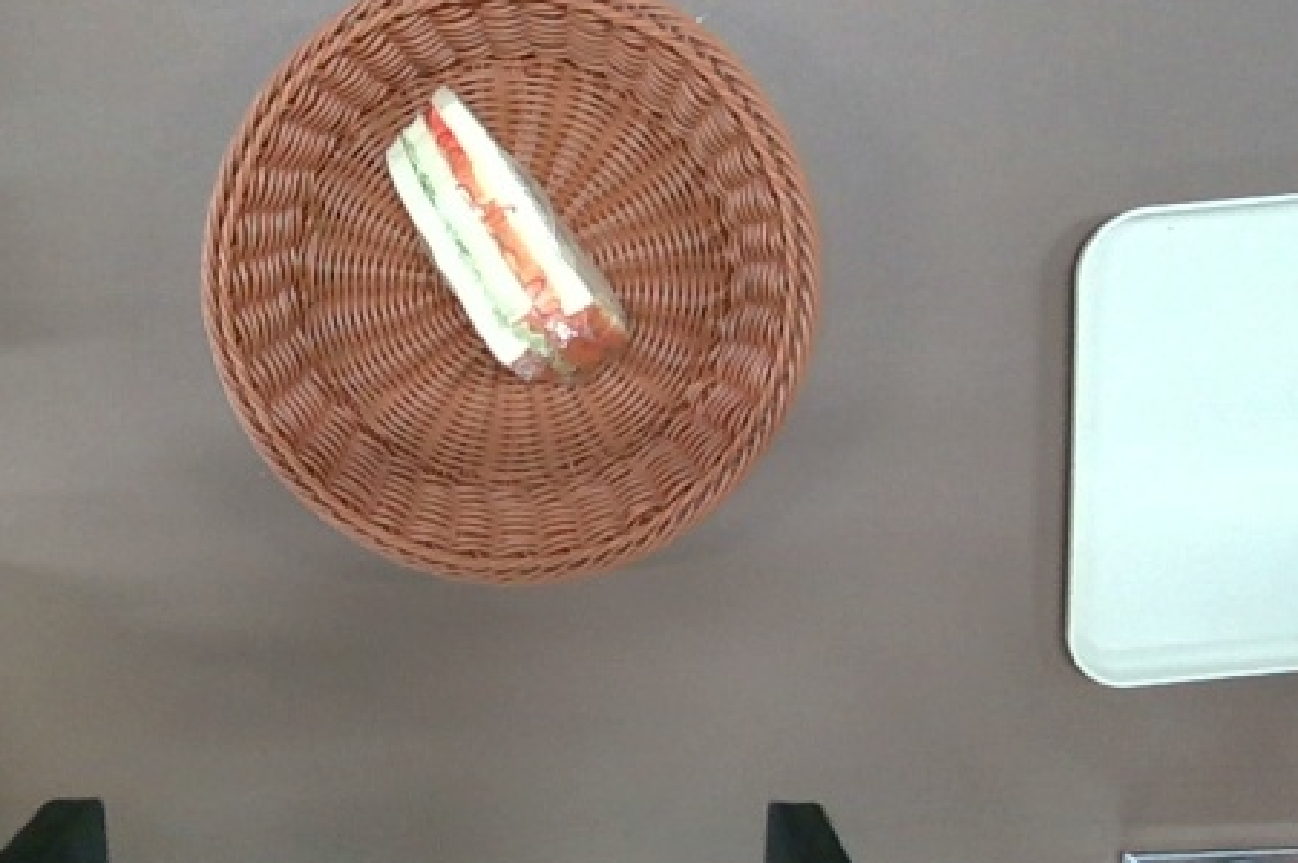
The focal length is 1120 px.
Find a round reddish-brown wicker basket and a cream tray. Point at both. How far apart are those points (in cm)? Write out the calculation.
Round reddish-brown wicker basket: pixel (292, 332), depth ~ 57.1 cm
Cream tray: pixel (1273, 430), depth ~ 59.9 cm
Gap in the image plane ~ 52.5 cm
Depth gap = 59.9 - 57.1 = 2.8 cm
Total distance = sqrt(gap in the image plane**2 + depth gap**2) = sqrt(52.5**2 + 2.8**2) = 52.6 cm
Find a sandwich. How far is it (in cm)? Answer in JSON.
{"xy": [502, 240], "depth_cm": 47.5}
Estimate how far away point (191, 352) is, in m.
0.595
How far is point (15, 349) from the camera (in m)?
0.596
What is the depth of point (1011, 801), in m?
0.657
